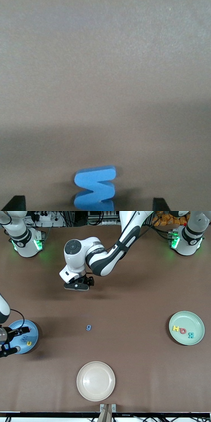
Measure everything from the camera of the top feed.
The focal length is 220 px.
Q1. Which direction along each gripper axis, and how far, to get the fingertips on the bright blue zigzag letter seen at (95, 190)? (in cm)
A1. 0.4 centimetres to the right / 1.2 centimetres up / 0.6 centimetres forward

